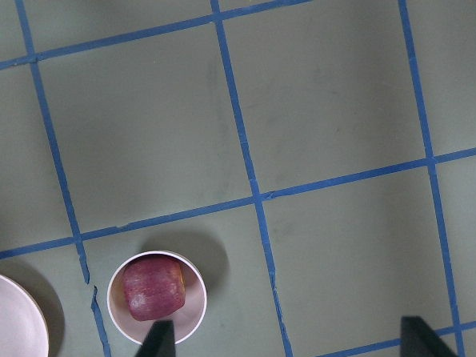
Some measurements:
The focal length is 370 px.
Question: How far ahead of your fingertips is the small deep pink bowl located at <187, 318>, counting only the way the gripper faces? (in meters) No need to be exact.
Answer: 0.31 meters

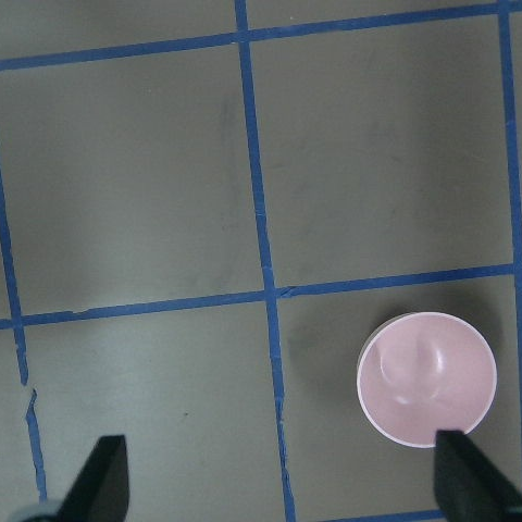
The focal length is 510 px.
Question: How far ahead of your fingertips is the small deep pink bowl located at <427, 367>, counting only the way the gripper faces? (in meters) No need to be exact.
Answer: 0.31 meters

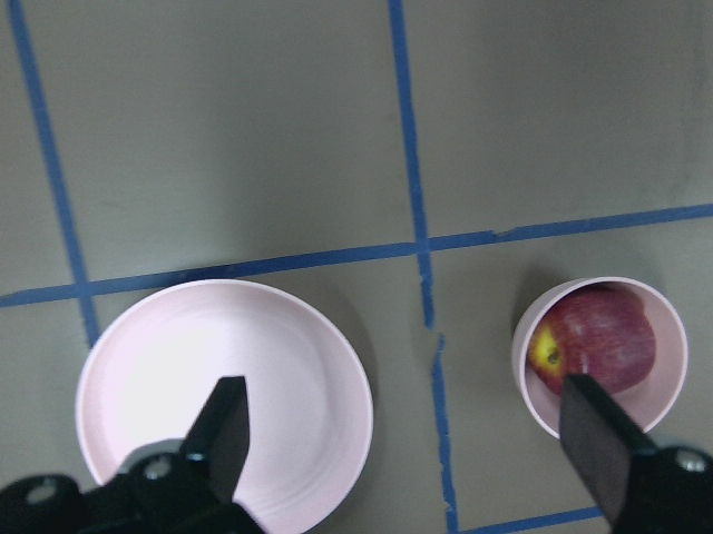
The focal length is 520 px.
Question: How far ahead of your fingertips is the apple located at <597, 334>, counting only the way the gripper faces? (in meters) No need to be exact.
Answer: 0.18 meters

